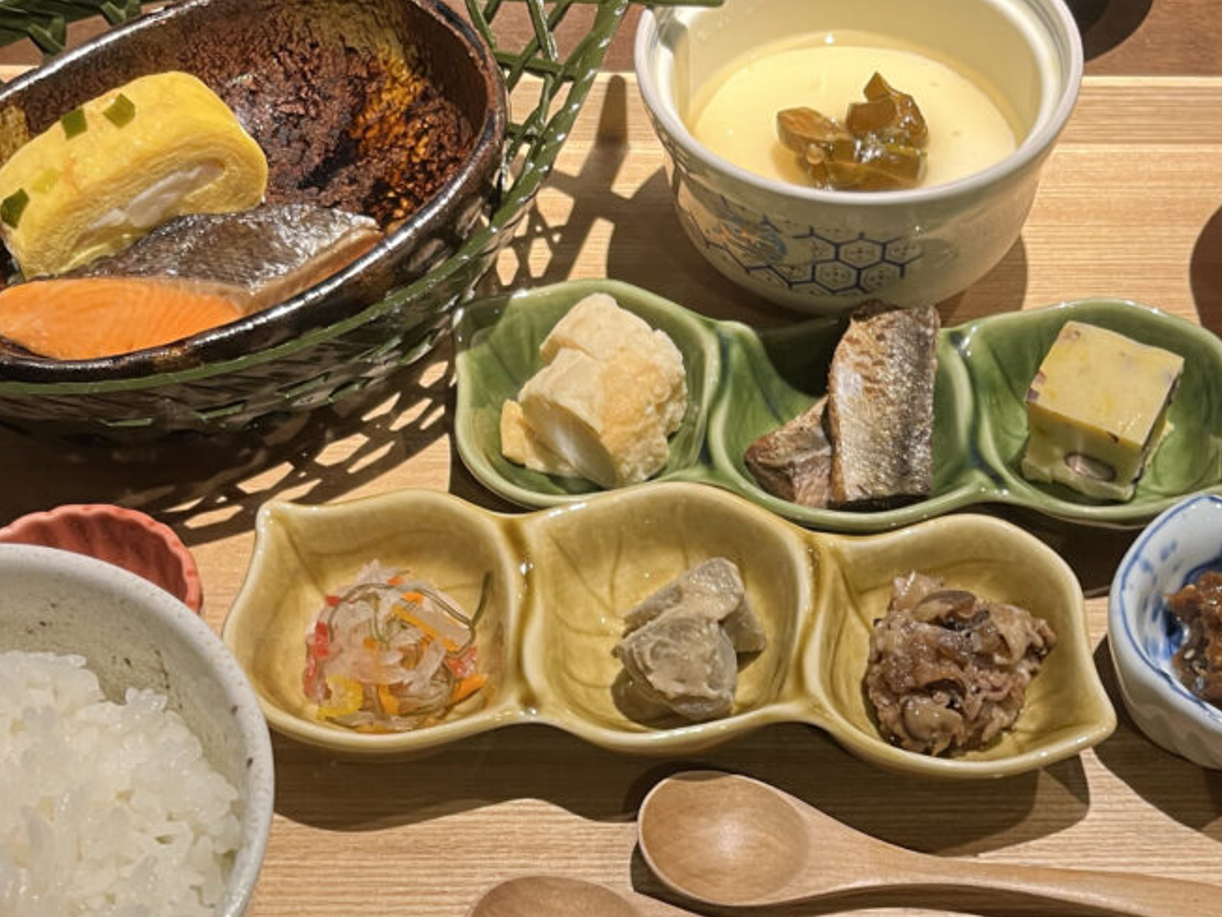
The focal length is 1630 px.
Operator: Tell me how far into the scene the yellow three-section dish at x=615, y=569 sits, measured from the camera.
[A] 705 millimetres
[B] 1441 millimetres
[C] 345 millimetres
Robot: C
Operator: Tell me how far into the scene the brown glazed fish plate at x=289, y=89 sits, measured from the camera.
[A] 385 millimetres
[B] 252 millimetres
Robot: A
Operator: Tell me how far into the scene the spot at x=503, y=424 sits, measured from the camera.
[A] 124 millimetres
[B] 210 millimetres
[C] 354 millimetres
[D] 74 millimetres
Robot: C
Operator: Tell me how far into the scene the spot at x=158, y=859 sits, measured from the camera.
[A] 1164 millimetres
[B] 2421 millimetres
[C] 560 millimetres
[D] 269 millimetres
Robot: D
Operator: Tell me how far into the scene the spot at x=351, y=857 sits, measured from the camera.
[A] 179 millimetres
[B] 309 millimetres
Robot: B
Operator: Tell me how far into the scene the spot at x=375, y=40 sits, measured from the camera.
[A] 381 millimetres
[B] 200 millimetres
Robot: A
